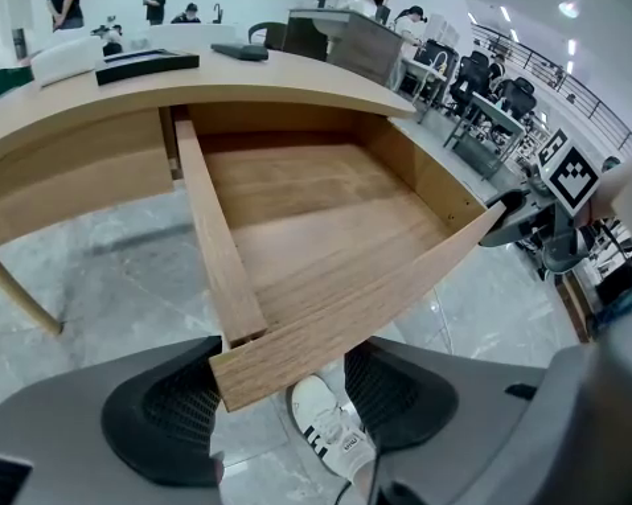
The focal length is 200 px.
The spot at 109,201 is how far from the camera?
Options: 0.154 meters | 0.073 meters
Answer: 0.154 meters
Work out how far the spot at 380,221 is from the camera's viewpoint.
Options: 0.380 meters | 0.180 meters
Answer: 0.180 meters
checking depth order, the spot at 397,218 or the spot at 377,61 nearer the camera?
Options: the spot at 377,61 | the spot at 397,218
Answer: the spot at 397,218
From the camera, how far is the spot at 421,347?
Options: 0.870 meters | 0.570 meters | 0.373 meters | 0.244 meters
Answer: 0.570 meters
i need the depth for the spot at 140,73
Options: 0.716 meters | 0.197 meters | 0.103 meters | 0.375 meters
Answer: 0.103 meters
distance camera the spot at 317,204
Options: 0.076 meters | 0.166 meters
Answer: 0.166 meters
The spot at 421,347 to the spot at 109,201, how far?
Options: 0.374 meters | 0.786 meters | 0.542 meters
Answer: 0.786 meters
